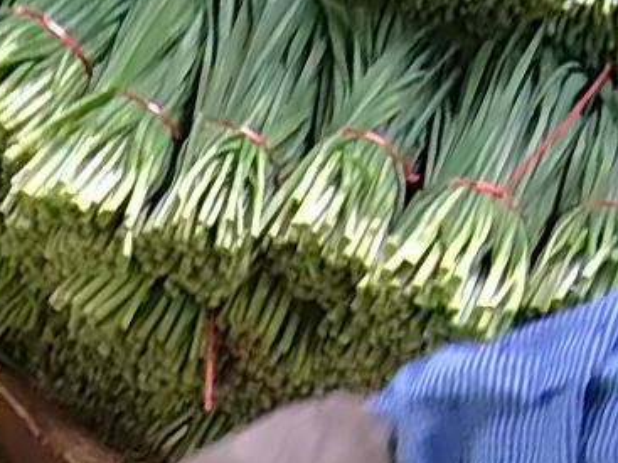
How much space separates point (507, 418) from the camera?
0.306 metres

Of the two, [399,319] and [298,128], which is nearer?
[399,319]

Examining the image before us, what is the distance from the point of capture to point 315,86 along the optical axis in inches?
29.16

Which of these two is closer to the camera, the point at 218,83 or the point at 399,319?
the point at 399,319

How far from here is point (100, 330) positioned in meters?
0.681

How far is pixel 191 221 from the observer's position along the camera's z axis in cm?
61.5

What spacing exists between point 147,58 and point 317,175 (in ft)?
0.620

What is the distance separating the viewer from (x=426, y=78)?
2.387ft

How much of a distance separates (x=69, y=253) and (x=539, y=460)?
0.454 metres

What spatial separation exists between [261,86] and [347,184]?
141 mm

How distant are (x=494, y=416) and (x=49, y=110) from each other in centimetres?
48.0

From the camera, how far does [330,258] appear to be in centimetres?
63.0

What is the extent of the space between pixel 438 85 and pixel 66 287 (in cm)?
31.5

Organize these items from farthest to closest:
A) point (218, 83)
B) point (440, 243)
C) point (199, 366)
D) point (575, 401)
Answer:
point (218, 83), point (199, 366), point (440, 243), point (575, 401)

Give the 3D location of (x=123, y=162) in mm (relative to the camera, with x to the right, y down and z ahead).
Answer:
(-126, -47, 653)

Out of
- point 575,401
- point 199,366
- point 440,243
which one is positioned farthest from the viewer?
point 199,366

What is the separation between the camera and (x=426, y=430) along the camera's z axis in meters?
0.313

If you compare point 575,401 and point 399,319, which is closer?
point 575,401

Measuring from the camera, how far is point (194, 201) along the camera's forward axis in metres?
0.623

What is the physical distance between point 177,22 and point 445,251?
0.300 meters

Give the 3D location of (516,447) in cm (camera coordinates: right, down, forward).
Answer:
(6.6, 6.8, 30.1)

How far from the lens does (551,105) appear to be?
728mm

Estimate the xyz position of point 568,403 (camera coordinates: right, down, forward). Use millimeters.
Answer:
(79, 52, 288)
